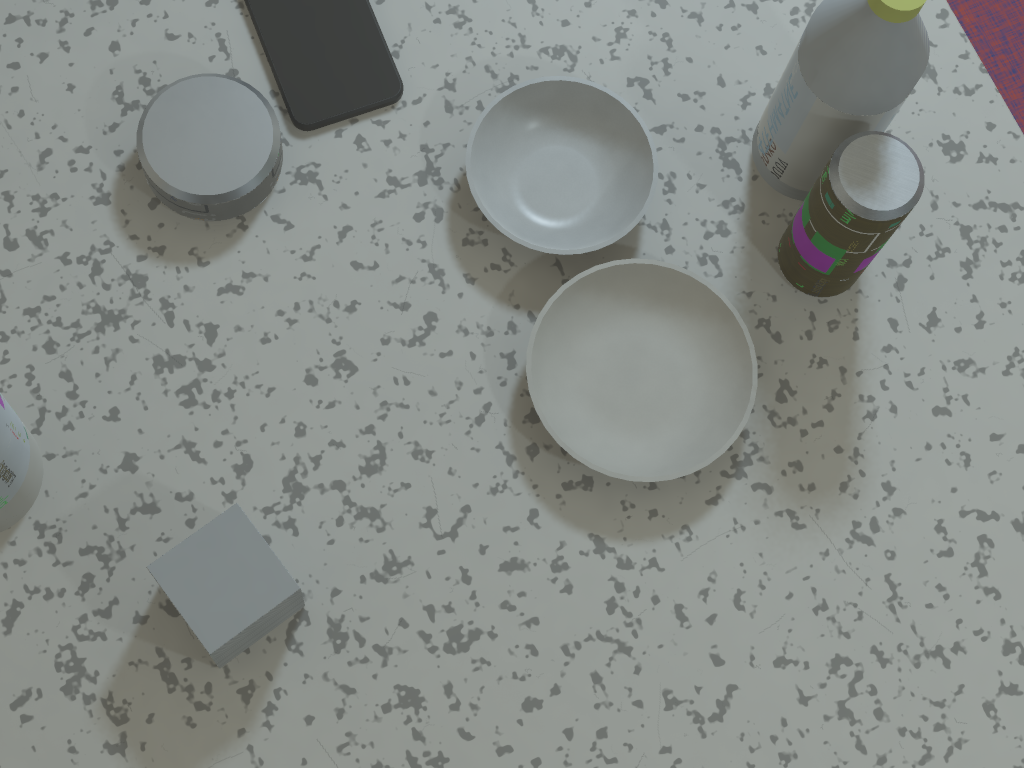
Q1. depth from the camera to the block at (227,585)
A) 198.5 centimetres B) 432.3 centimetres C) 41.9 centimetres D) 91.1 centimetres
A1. D

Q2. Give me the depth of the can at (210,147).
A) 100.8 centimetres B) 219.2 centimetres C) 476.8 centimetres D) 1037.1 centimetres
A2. A

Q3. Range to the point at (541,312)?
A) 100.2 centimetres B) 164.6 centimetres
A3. A

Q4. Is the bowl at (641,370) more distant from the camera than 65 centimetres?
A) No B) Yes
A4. B

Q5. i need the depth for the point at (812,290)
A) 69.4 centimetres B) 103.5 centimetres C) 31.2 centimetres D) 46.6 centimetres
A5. B

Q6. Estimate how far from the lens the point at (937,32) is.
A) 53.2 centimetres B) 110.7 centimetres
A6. B

